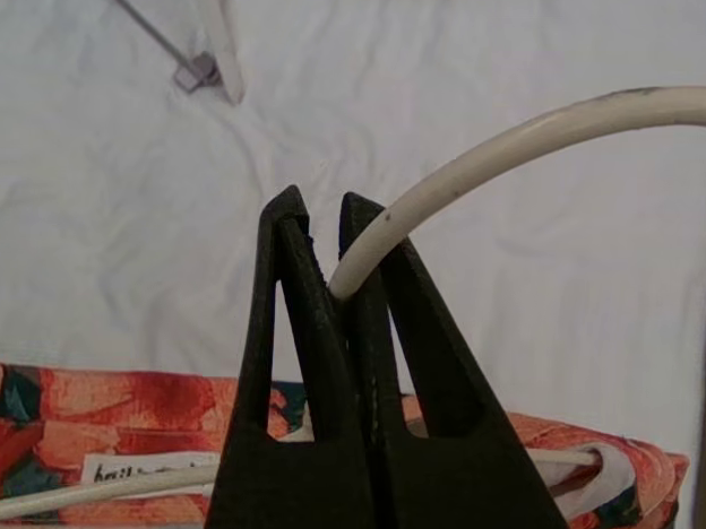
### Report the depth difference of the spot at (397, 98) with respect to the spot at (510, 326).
The spot at (397, 98) sits 118 millimetres further back.

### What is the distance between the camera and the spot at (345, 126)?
I'd estimate 796 millimetres.

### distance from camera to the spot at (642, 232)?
It's roughly 763 millimetres from the lens.

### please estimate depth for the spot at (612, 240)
That's 754 millimetres.

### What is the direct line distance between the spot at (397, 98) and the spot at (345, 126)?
roughly 70 millimetres

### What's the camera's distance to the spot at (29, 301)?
The depth is 676 millimetres.

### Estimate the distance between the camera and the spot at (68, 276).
About 693 millimetres from the camera.

